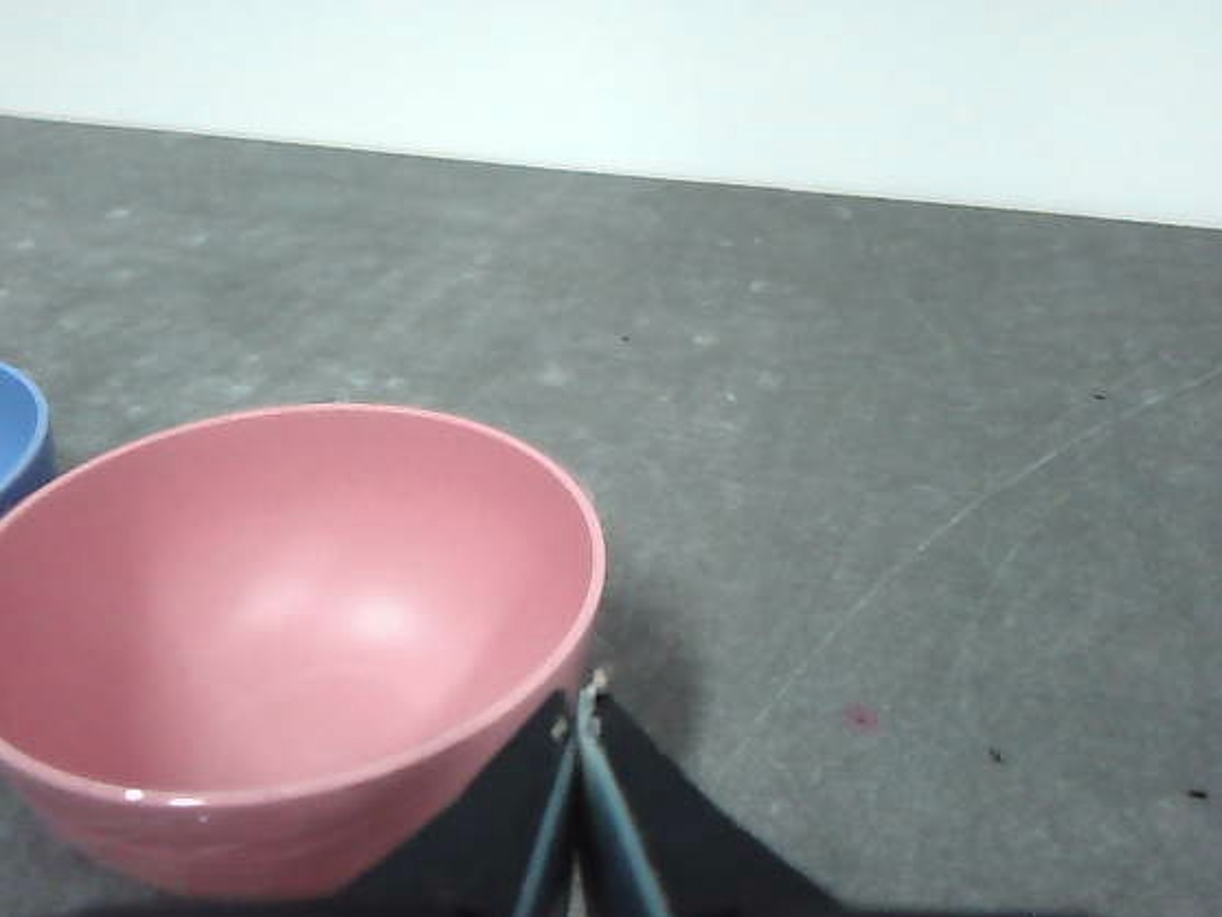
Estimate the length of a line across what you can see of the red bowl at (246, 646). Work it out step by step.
Physical size: about 14.7 cm
Opposite edges: (47, 820), (488, 428)
Apparent size = sqrt((488 - 47)^2 + (820 - 428)^2) = 590 px
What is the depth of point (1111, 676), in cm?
30.4
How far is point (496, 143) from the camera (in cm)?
75.8
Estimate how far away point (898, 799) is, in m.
0.27
